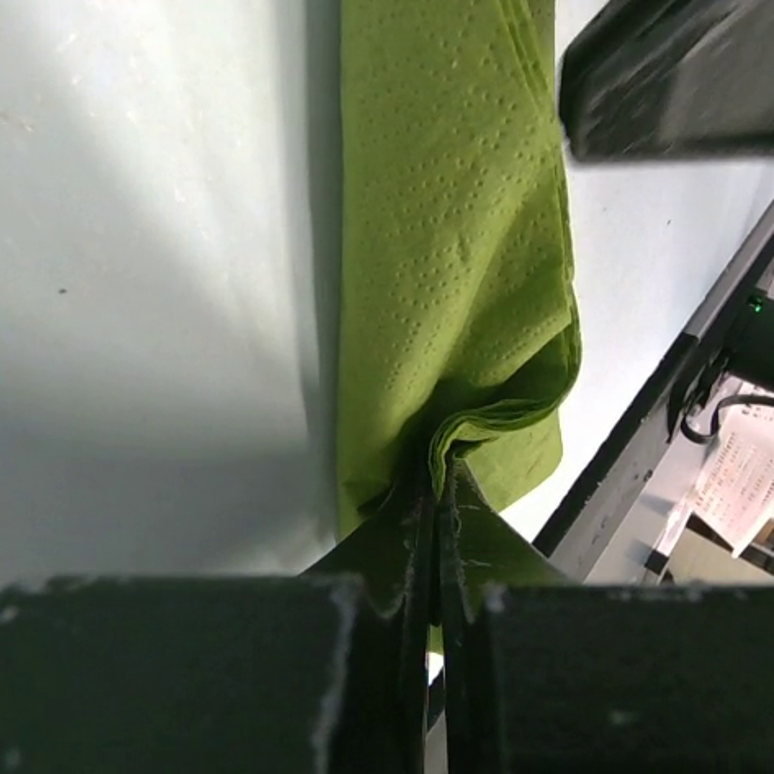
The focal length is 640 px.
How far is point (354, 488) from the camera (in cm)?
12.9
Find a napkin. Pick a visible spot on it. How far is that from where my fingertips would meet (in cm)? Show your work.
Where the fingertips would meet: at (434, 466), depth ≈ 14.9 cm
Napkin: at (445, 205), depth ≈ 9.3 cm
Ahead = object depth - fingertip depth = 9.3 - 14.9 = -5.6 cm
Right of the fingertips ≈ 0.2 cm
Down from the fingertips ≈ -4.5 cm
Distance = √(ahead² + right² + down²) = √((-5.6)² + 0.2² + (-4.5)²) = 7.2 cm
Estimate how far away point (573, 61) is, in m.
0.083
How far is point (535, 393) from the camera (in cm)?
12.8
